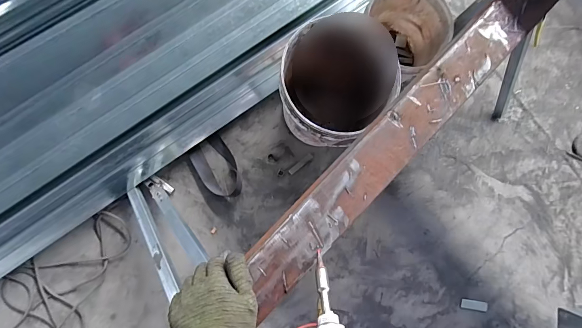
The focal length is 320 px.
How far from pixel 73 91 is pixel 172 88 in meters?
0.288

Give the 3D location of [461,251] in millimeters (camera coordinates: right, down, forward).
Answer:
(614, 316, 1143)

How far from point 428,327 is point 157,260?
940 millimetres

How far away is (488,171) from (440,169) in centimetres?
18.0

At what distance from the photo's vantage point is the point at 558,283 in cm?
115.0

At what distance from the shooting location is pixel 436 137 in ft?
3.803

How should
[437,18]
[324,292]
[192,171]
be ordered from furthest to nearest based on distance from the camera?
[192,171]
[437,18]
[324,292]

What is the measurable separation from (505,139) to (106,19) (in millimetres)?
1411

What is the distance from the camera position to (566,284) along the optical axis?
1.156 metres

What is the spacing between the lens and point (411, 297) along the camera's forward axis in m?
1.129

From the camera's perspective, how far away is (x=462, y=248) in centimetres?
114.5

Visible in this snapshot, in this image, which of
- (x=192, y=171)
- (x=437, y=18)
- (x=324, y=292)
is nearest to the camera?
(x=324, y=292)

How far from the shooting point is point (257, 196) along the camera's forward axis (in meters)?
1.122

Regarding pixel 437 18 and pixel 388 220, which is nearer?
pixel 437 18

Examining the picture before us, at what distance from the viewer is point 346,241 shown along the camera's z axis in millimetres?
1133

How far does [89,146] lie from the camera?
102.2 cm

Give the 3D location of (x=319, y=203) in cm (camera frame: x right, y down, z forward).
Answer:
(4.3, 6.0, 48.7)

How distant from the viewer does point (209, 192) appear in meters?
1.115

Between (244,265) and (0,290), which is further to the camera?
(0,290)

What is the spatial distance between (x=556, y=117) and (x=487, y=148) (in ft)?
0.949

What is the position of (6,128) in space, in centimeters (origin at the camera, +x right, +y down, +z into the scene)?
(-85.2, -10.7, 100.3)

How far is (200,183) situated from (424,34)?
2.936 ft
